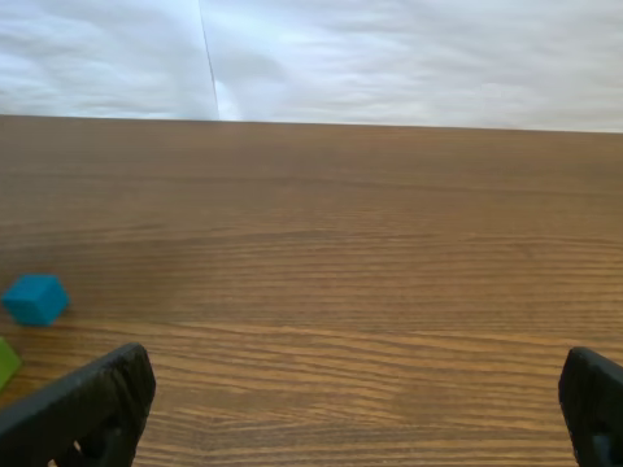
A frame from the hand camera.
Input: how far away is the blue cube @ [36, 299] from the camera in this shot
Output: From the viewpoint of this photo, the blue cube @ [36, 299] is 30.2 centimeters away.
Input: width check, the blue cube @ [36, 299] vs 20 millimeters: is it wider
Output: yes
